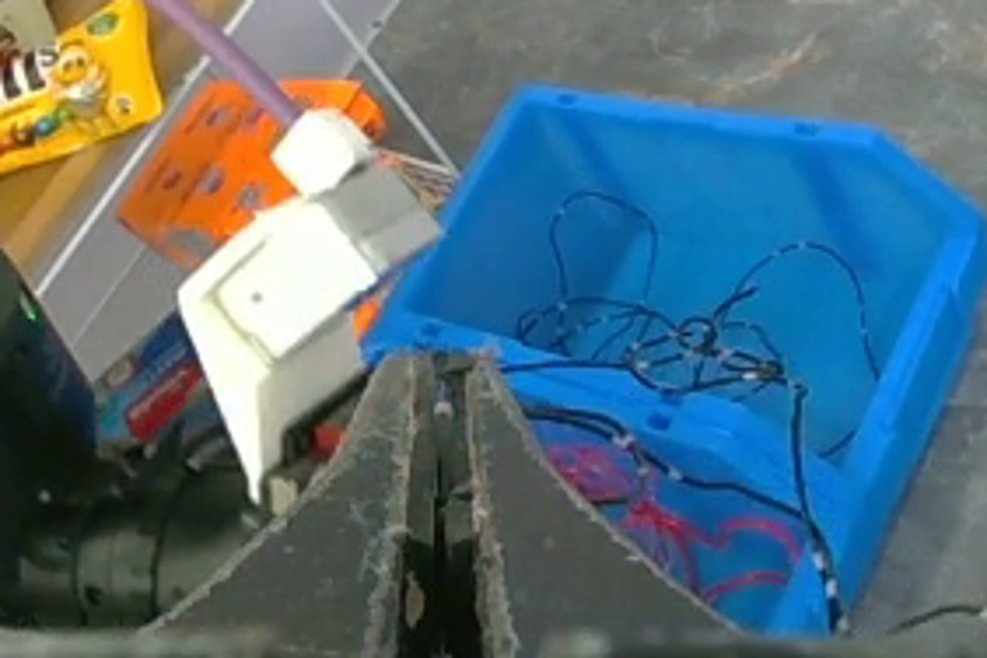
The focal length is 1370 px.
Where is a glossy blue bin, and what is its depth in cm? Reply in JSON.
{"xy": [631, 246], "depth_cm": 75.9}
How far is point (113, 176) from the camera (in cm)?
61.1
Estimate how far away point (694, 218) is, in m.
0.72
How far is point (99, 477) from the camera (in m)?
0.35
